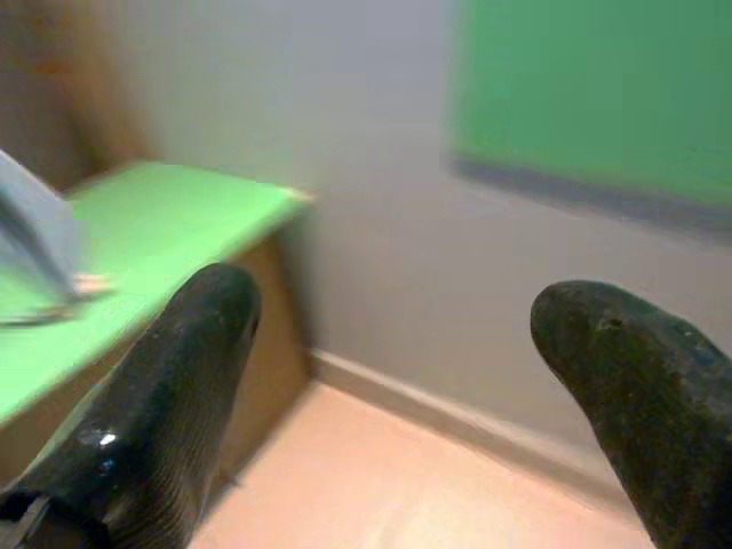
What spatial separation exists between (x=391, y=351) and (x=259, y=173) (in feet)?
1.334

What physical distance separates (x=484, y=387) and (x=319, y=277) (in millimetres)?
355

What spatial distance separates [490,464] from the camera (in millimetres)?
865

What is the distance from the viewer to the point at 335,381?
1.001 meters

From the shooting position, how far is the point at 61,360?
49.5 centimetres

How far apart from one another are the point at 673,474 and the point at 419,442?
89.7 cm

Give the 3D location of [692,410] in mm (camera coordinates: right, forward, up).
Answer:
(43, 61, -18)

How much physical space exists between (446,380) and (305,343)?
307 millimetres

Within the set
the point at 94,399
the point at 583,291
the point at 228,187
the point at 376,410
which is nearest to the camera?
the point at 94,399

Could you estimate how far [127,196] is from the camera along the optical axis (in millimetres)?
782

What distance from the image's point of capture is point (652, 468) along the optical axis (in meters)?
0.069

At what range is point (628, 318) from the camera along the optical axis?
2.97 inches

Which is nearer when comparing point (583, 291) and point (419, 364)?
point (583, 291)

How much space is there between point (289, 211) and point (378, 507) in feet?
1.785

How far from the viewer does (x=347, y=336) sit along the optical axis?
927mm

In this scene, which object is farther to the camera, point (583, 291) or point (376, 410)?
point (376, 410)

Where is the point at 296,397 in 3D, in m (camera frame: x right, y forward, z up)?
(-0.148, 0.997, -0.271)

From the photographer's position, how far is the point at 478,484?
0.842m

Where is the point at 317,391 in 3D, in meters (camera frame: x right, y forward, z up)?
(-0.105, 1.006, -0.261)

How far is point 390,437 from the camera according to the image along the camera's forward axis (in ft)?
3.013

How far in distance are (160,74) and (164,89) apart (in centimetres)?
2.4

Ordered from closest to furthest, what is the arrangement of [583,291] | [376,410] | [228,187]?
[583,291], [228,187], [376,410]

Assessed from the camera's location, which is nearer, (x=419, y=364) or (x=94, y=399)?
(x=94, y=399)
